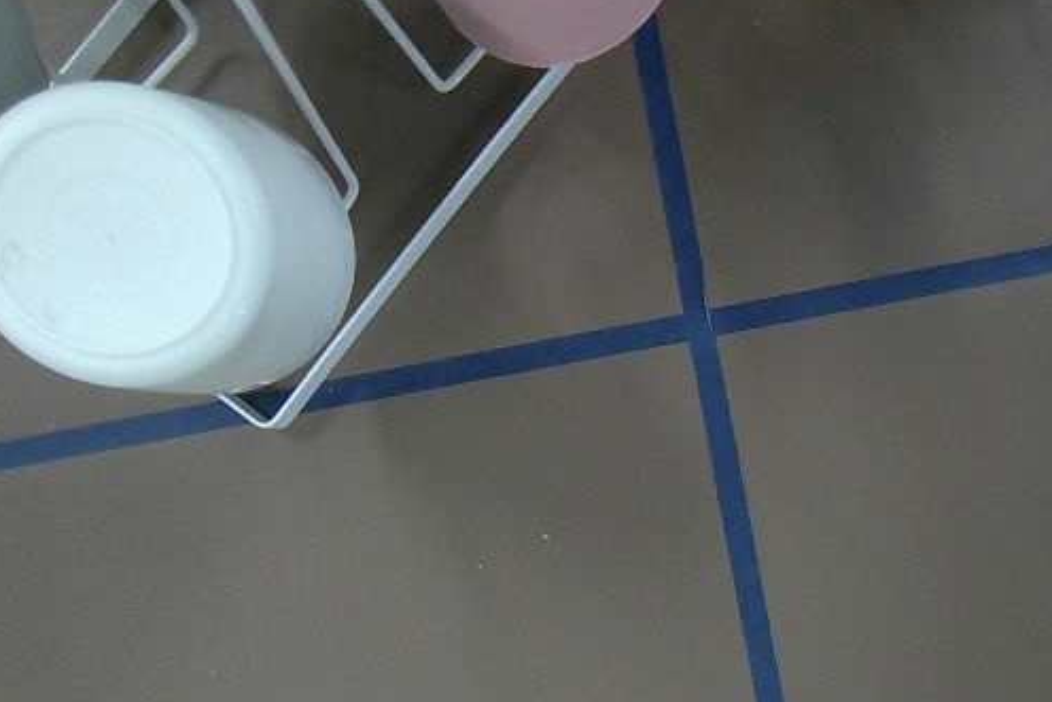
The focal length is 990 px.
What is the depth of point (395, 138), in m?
0.342
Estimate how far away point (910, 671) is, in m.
0.352
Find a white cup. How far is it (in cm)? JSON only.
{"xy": [149, 236], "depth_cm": 18.7}
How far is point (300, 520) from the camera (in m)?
0.346
